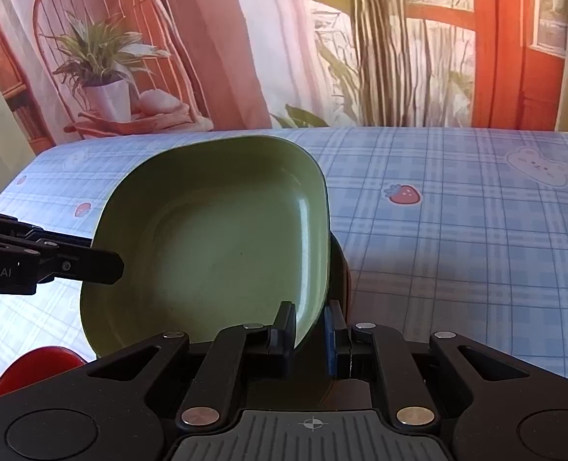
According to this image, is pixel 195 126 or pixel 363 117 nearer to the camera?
pixel 363 117

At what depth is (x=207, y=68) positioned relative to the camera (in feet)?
1.635

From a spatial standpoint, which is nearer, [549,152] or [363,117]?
[549,152]

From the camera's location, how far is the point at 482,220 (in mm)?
248

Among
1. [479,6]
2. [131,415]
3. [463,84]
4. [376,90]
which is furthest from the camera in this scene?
[376,90]

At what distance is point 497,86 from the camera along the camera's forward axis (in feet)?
1.089

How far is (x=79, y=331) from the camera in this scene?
0.885 ft

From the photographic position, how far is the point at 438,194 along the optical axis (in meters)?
0.278

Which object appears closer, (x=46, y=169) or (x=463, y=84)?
(x=463, y=84)

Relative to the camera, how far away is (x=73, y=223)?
0.387m

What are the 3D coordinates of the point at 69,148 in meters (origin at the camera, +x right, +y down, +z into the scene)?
(-0.393, -0.146, 0.573)

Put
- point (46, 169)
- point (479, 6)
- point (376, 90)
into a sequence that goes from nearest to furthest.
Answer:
1. point (479, 6)
2. point (376, 90)
3. point (46, 169)

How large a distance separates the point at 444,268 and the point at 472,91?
0.245m

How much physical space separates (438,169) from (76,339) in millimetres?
347

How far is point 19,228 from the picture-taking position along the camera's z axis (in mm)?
162

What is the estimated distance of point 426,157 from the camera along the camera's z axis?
0.317m

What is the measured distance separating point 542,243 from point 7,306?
0.509 metres

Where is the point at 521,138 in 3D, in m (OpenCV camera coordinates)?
(0.247, -0.097, 0.315)

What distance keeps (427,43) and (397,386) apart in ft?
1.275

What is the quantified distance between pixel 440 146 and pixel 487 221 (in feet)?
0.363

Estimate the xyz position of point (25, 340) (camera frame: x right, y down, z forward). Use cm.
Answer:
(-24.9, 10.6, 27.4)

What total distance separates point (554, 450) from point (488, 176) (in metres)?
0.289

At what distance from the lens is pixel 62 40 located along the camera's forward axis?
0.545 meters
